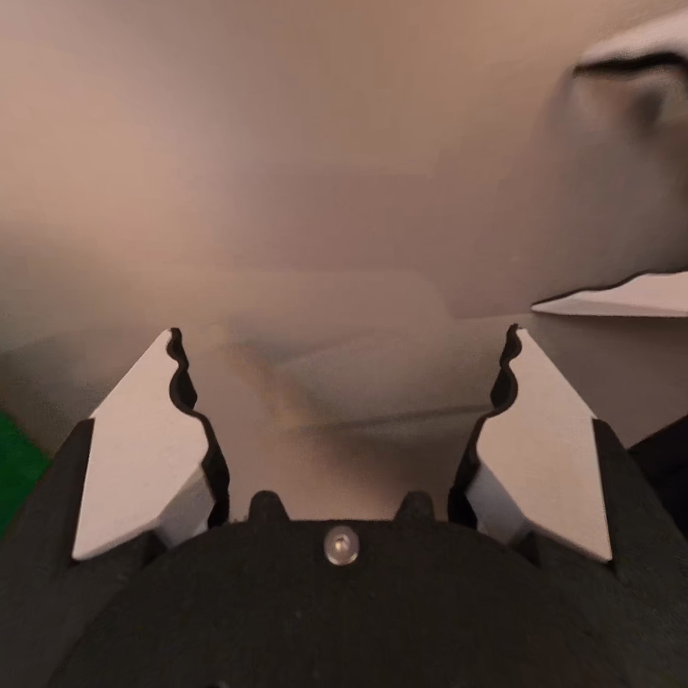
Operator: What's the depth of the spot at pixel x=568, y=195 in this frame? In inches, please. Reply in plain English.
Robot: That's 7 inches.
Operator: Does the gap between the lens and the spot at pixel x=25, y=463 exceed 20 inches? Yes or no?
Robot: no
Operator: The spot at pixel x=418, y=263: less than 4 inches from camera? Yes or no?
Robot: no
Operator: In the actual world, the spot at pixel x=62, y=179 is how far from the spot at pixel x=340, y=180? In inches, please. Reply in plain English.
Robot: I'd say 6 inches.
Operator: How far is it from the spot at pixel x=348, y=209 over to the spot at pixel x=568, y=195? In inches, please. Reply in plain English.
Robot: approx 5 inches
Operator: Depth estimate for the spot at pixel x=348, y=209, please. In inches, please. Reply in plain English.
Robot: Roughly 6 inches.
